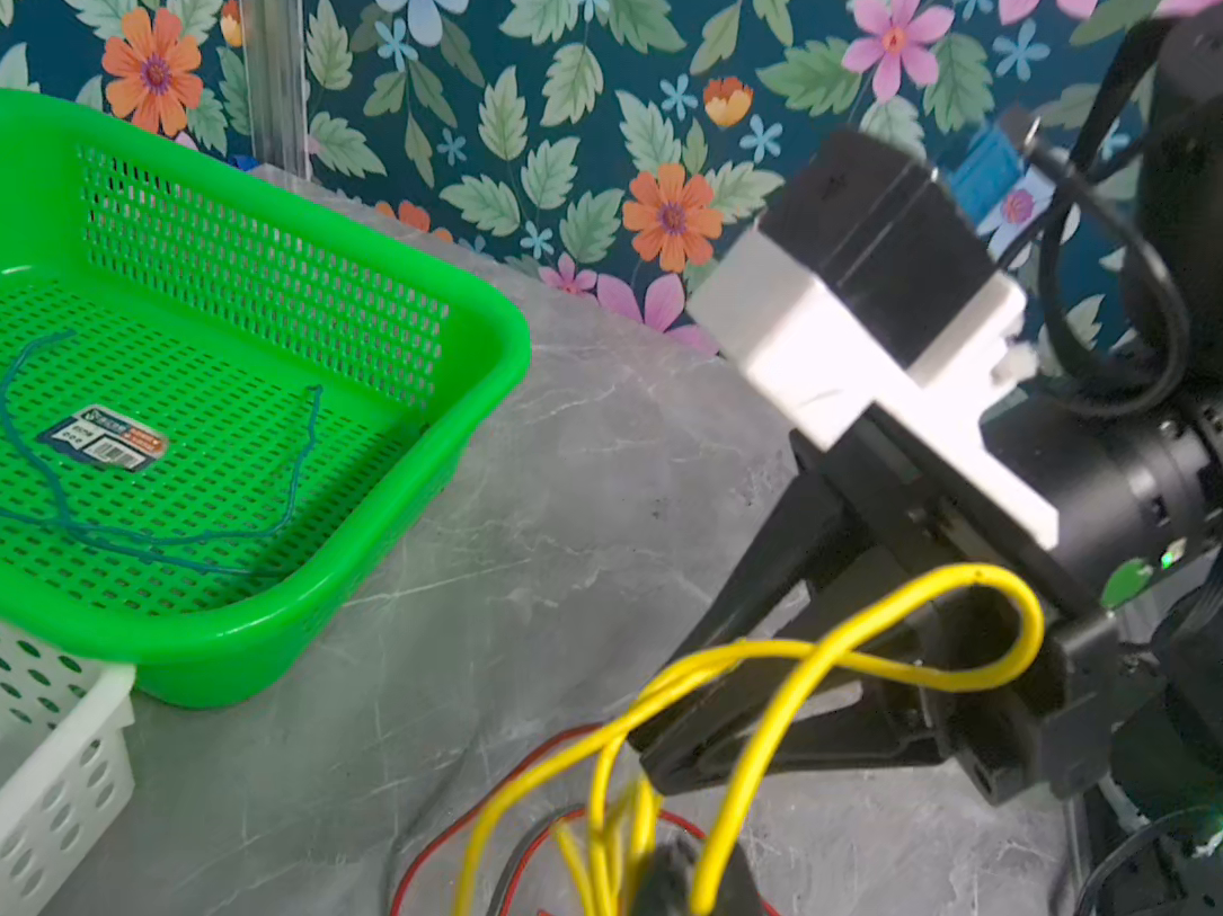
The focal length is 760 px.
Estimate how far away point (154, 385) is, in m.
0.448
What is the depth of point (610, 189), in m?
0.667
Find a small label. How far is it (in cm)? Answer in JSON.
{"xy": [104, 439], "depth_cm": 40.9}
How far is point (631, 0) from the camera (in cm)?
58.2
